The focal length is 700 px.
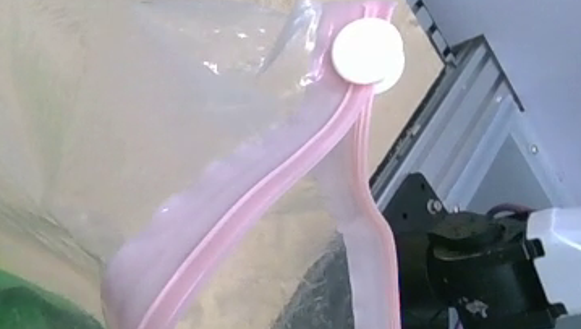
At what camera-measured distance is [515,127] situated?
0.807 m

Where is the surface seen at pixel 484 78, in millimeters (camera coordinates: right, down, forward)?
(197, -87, 783)

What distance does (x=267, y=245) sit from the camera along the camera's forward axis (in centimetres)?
54.5

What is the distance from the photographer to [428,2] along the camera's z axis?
78.3 centimetres

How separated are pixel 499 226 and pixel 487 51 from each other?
1.048 ft

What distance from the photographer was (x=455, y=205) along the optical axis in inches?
27.94

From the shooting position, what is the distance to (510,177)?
0.787m

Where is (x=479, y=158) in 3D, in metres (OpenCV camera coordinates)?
(0.187, -0.004, 0.752)

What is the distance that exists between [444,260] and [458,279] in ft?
0.056

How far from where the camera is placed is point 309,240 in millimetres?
576

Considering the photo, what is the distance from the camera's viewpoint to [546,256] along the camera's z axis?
49.4 cm

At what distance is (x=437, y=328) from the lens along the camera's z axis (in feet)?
1.919

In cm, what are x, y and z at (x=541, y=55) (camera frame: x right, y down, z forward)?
(24.7, -10.6, 76.8)

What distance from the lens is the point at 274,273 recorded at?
544 millimetres
